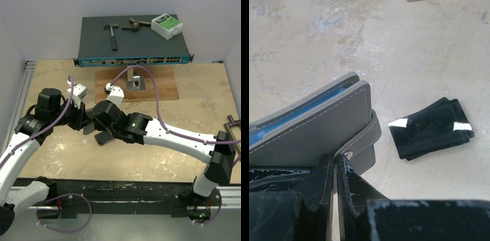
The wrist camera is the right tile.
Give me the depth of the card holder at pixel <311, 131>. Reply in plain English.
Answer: The distance between the camera and the card holder at pixel <311, 131> comes out to 117 millimetres.
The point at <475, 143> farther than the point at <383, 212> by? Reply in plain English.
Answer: Depth-wise, the point at <475, 143> exceeds the point at <383, 212> by 293 millimetres.
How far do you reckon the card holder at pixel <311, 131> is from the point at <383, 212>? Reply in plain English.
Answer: Measured point to point, the card holder at pixel <311, 131> and the point at <383, 212> are 91 millimetres apart.
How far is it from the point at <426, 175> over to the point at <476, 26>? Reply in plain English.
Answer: The estimated distance from the point at <476, 26> to the point at <426, 175> is 212 millimetres.
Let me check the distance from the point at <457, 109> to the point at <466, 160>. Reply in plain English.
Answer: The Euclidean distance from the point at <457, 109> to the point at <466, 160> measures 69 millimetres.
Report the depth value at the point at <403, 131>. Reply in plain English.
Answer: The point at <403, 131> appears at a camera distance of 343 millimetres.
